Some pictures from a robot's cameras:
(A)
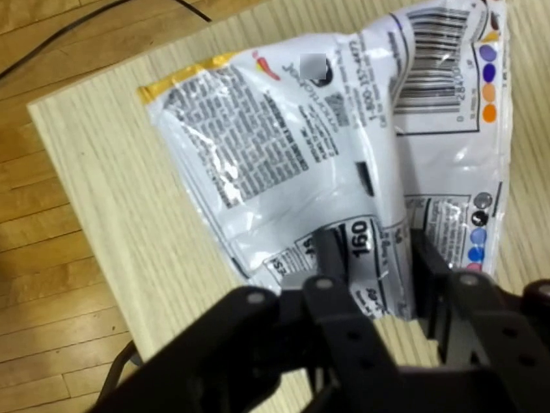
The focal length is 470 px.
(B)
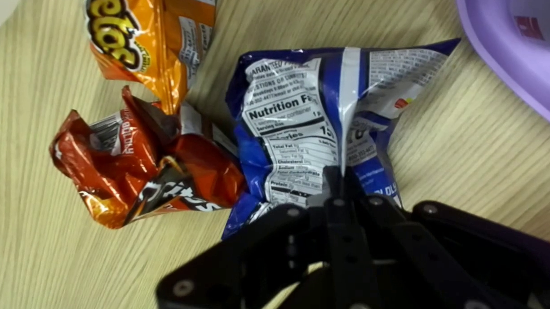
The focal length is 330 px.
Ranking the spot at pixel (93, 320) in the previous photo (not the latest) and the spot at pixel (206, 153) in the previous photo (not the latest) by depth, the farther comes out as the spot at pixel (93, 320) in the previous photo (not the latest).
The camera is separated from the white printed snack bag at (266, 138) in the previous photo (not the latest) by 5.8 in.
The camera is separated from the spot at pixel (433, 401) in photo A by 3.3 in.
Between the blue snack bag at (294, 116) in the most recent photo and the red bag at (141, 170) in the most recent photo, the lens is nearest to the blue snack bag.
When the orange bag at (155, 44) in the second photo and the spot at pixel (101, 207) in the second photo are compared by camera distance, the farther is the spot at pixel (101, 207) in the second photo.
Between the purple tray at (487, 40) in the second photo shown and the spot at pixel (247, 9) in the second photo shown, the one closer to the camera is the purple tray at (487, 40) in the second photo shown.
